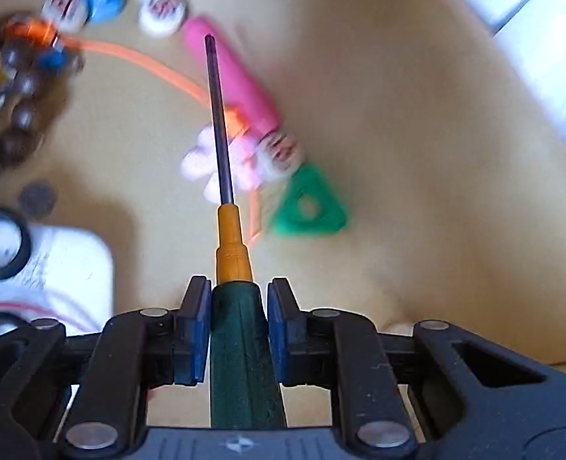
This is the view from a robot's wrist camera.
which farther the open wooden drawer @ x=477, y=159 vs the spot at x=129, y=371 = The open wooden drawer @ x=477, y=159.
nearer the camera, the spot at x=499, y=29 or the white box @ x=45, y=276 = The white box @ x=45, y=276.
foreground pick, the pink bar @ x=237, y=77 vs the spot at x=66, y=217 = The spot at x=66, y=217.
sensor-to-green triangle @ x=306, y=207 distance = 28.1 centimeters.
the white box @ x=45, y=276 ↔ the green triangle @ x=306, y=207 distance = 14.7 centimeters.
